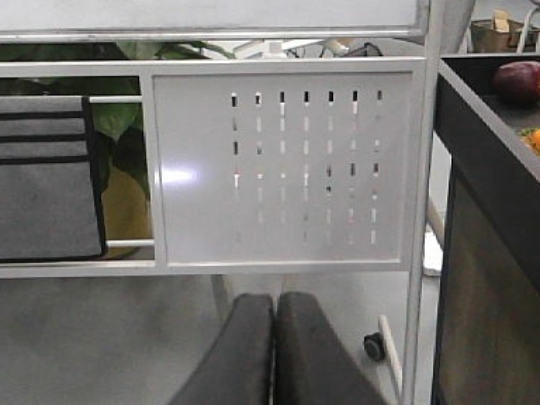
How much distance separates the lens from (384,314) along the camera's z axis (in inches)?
71.34

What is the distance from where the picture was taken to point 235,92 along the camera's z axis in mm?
1133

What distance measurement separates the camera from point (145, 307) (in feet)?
6.133

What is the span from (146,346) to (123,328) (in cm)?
11.1

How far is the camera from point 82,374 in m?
1.608

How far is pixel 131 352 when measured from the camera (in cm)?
167.9

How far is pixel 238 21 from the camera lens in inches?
42.97

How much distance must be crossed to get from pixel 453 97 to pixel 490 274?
0.866 feet

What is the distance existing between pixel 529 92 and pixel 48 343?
124.7cm

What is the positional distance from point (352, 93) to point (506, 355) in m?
0.462

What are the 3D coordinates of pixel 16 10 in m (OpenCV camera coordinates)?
(-0.397, -0.301, 1.085)

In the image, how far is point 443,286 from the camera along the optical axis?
1281 millimetres

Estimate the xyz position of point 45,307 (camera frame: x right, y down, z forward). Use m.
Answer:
(-0.601, 0.280, 1.894)

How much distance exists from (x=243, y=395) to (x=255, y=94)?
3.507ft

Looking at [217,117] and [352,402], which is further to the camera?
[217,117]

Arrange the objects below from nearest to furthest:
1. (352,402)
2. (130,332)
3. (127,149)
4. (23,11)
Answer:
1. (352,402)
2. (23,11)
3. (127,149)
4. (130,332)

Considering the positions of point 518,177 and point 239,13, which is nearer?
point 518,177

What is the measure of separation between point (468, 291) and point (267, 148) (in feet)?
1.322

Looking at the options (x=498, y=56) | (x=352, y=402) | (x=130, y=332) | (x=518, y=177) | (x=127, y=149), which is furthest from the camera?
(x=130, y=332)

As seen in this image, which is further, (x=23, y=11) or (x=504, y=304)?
(x=23, y=11)

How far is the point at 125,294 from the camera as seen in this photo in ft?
6.354

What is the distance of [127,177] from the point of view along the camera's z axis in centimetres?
160.2

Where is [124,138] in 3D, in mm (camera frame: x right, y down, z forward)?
(-329, -145, 1569)
